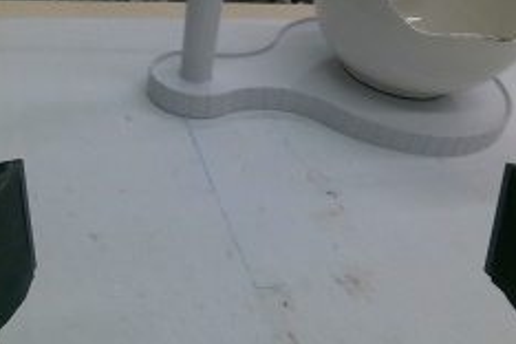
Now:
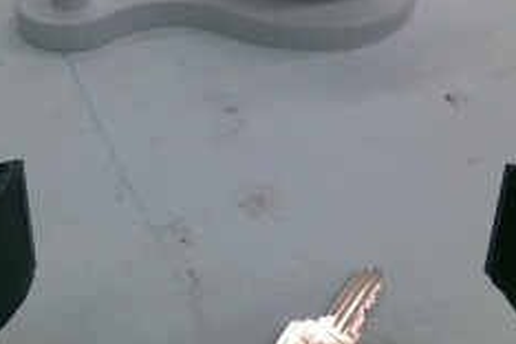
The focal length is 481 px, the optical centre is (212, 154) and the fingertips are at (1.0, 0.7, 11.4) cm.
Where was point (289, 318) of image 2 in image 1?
out of view
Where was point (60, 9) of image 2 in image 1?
[187, 80]
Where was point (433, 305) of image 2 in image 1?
out of view
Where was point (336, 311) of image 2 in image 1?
out of view
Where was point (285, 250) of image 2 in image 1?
[379, 331]
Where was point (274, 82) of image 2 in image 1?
[371, 175]
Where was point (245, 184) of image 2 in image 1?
[343, 263]
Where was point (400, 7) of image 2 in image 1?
[492, 127]
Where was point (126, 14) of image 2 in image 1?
[243, 93]
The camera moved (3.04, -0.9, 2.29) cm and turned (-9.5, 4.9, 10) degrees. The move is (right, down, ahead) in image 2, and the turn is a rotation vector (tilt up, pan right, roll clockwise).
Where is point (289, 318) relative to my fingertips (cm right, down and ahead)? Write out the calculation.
Same point in image 1: out of view, so can't triangulate
Depth by eye: about 16.1 cm
Right of the camera = (x - centre x) * depth / focal length = (289 - 212) * 16.1 / 481 = 2.6 cm
Down from the camera = (y - centre y) * depth / focal length = (318 - 154) * 16.1 / 481 = 5.5 cm
From the fingertips = (right, down, depth) - fingertips = (2.6, 5.5, 16.1) - (1.0, 0.7, 11.4) = (1.6, 4.8, 4.7) cm
Would the fingertips close on that exact spot? no
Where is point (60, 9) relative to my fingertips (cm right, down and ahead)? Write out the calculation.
Same point in image 1: (187, 80)
Lens distortion: small
Without the rotation = (187, 80) rotated by (9.5, -4.9, -10) degrees = (123, 4)
Shift in x = 123 - 60 = 63 px
Pixels from centre = 123 - 212 = -89 px
Depth = (focal length * move right - pixels from centre * move ahead) / shift = (481 * 3.04 - (-89) * 2.29) / 63 = (1462.24 - (-203.81)) / 63 = 1666.05 / 63 = 26.4 cm
Right of the camera = (x - centre x) * depth / focal length = (60 - 212) * 26.4 / 481 = -8.3 cm
Down from the camera = (y - centre y) * depth / focal length = (9 - 154) * 26.4 / 481 = -8.0 cm
From the fingertips = (right, down, depth) - fingertips = (-8.3, -8.0, 26.4) - (1.0, 0.7, 11.4) = (-9.3, -8.7, 15.0) cm
Would the fingertips close on that exact spot? no
